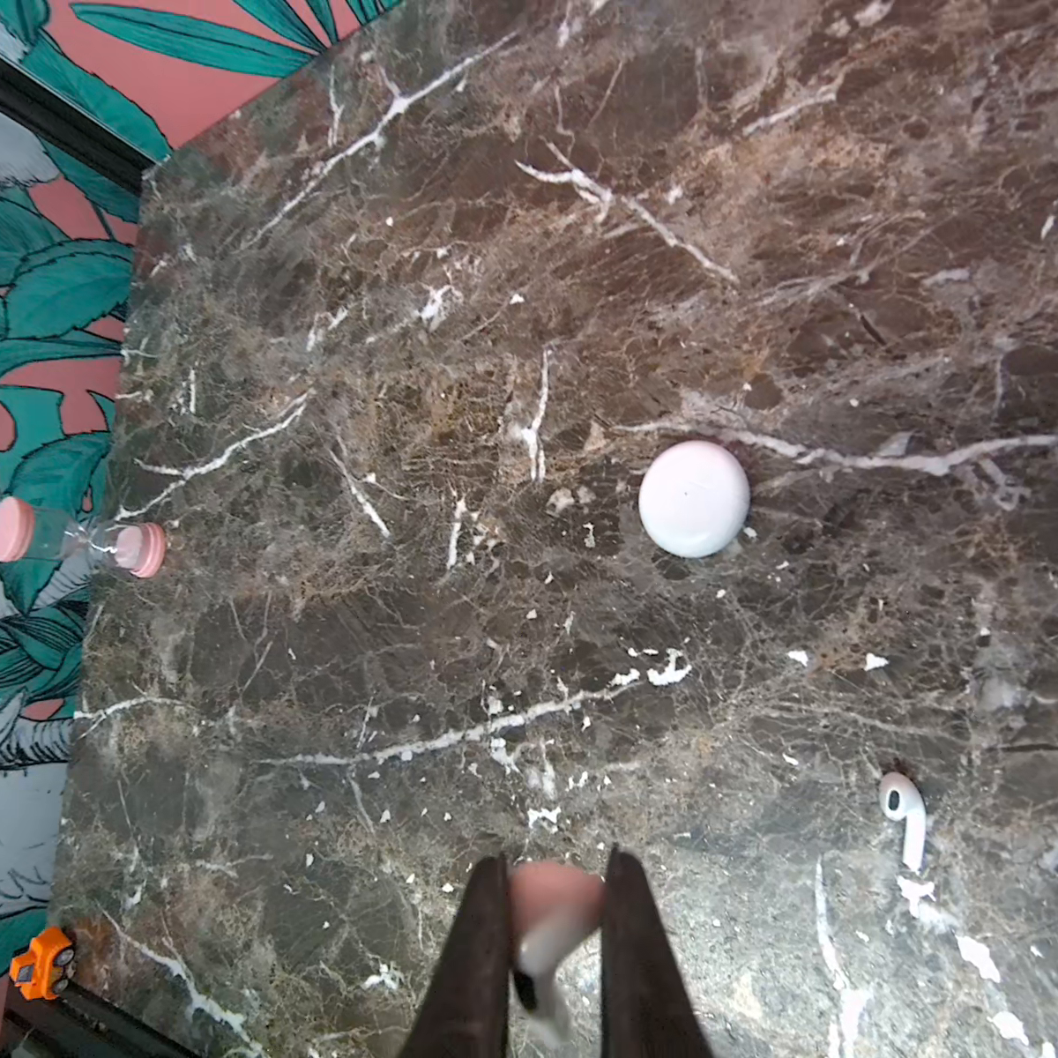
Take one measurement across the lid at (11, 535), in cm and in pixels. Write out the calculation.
True span: about 4.2 cm
Opposite edges: (7, 561), (17, 498)
Apparent span = sqrt((17 - 7)^2 + (561 - 498)^2) = 64 px
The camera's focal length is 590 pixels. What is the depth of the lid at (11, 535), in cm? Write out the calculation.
Distance = focal length * true span / apparent span = 590 * 4.2 / 64 = 38.7 cm
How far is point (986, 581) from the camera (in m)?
0.224
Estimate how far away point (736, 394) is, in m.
0.280
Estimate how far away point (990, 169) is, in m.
0.242
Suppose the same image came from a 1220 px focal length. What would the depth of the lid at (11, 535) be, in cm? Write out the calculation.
Distance = focal length * true span / apparent span = 1220 * 4.2 / 64 = 80.1 cm
